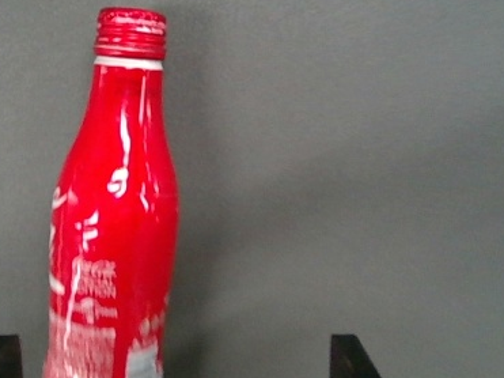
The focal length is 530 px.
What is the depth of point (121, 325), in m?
0.202
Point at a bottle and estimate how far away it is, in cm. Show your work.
Pixel: (109, 260)
Edges: (51, 237), (176, 244)
Span in pixels = √((176 - 51)² + (244 - 237)²) = 125 px
Physical span ≈ 4.9 cm
Depth = focal length × physical span / span in pixels = 530 × 4.9 / 125 = 20.8 cm
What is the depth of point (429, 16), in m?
0.233
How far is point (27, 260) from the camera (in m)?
0.248
